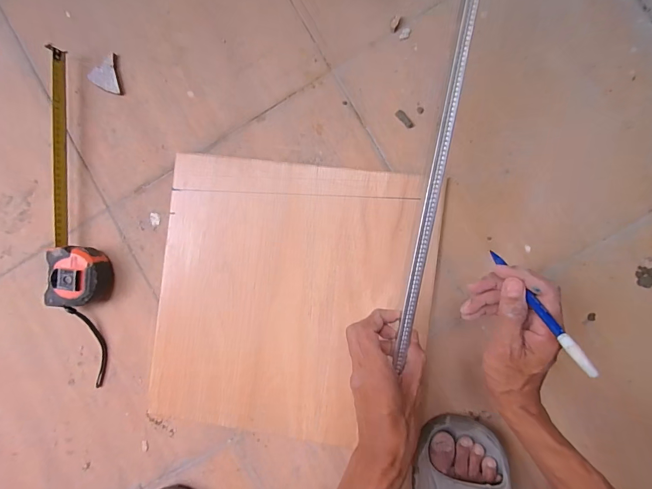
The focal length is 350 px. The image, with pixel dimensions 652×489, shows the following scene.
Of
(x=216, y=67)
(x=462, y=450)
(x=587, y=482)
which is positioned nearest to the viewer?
(x=587, y=482)

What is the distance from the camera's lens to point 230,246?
1.680ft

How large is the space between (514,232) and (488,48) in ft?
0.855

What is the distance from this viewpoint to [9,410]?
56.0 centimetres

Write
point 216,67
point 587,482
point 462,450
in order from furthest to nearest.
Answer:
point 216,67
point 462,450
point 587,482

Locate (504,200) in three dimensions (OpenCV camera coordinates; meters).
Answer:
(0.248, -0.062, 0.487)

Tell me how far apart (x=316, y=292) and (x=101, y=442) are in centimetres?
41.6

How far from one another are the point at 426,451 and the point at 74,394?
21.26 inches

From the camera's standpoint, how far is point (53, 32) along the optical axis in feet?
1.791

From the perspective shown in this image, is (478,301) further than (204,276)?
No

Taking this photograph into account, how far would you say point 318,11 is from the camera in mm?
500

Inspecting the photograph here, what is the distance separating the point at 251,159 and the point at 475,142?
12.56 inches

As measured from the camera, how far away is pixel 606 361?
47.1 cm

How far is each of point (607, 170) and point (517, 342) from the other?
0.986 ft

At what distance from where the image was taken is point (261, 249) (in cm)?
50.8

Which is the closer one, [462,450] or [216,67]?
[462,450]

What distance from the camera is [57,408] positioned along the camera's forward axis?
0.552 metres

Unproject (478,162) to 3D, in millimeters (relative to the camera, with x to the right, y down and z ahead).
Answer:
(212, -114, 488)

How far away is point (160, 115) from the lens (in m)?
0.533

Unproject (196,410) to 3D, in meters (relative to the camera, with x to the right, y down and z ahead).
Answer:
(-0.195, 0.248, 0.525)

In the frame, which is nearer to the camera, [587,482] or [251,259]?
[587,482]

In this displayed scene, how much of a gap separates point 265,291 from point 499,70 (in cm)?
45.4

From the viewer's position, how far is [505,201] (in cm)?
48.6
